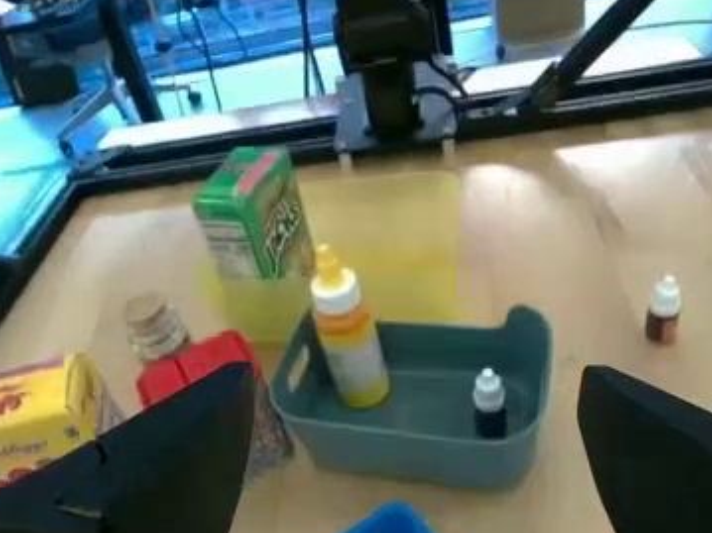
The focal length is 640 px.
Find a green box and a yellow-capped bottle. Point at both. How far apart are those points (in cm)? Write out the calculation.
Green box: pixel (254, 214), depth ≈ 43.2 cm
Yellow-capped bottle: pixel (346, 335), depth ≈ 38.0 cm
Offset in the image plane ≈ 9.9 cm
Depth offset = 43.2 - 38.0 = 5.2 cm
Total distance = sqrt(offset in the image plane^2 + depth offset^2) = sqrt(9.9^2 + 5.2^2) = 11.2 cm
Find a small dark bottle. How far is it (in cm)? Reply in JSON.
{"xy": [488, 403], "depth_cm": 36.6}
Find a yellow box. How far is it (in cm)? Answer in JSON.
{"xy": [14, 415], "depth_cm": 30.2}
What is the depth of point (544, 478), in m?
0.360
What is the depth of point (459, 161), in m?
0.641
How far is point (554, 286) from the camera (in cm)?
47.9
